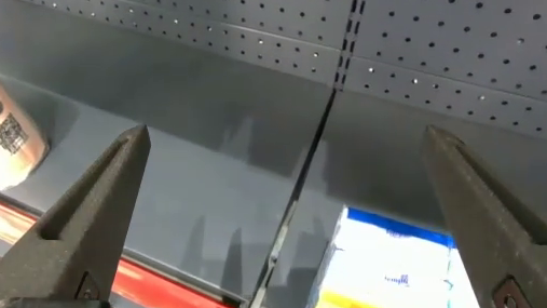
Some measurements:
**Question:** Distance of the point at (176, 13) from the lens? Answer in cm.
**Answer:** 48.0 centimetres

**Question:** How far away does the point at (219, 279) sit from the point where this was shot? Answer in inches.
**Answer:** 12.3 inches

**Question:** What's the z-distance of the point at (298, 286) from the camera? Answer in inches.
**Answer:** 12.3 inches

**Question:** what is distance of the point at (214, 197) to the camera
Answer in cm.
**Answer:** 35.9 centimetres

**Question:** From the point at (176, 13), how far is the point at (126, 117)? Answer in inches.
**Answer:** 6.7 inches

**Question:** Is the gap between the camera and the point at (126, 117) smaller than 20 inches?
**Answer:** Yes

